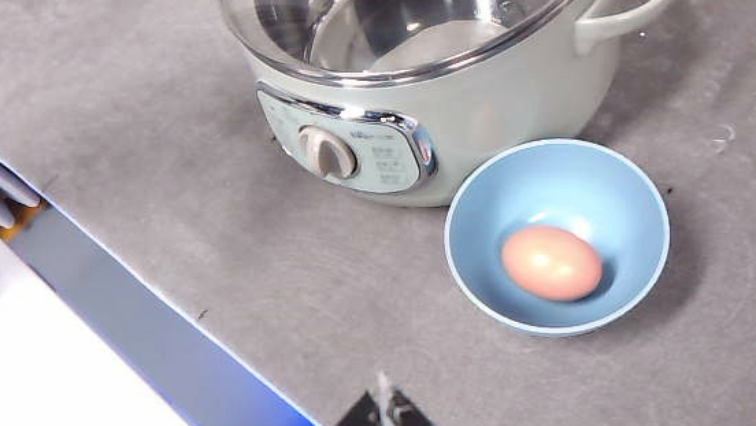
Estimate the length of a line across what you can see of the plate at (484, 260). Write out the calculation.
Physical span ≈ 12.1 cm
Edge pixels: (444, 237), (670, 237)
Apparent span = 670 - 444 = 226 px
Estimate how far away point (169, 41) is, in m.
0.593
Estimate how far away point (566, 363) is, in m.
0.369
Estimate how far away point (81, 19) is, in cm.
64.2
